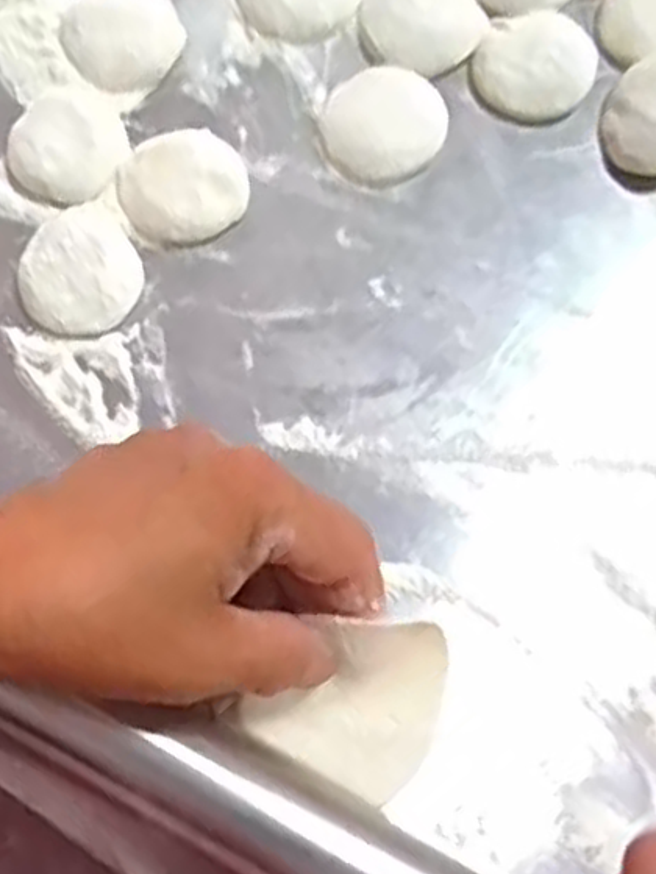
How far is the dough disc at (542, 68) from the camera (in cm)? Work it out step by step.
Edge pixels: (469, 68), (598, 68)
Real size ≈ 4.4 cm
Size in the image = 598 − 469 = 129 px
Focal length ≈ 1040 px
Distance = focal length × real size ÷ size in the image = 1040 × 4.4 ÷ 129 = 35.5 cm
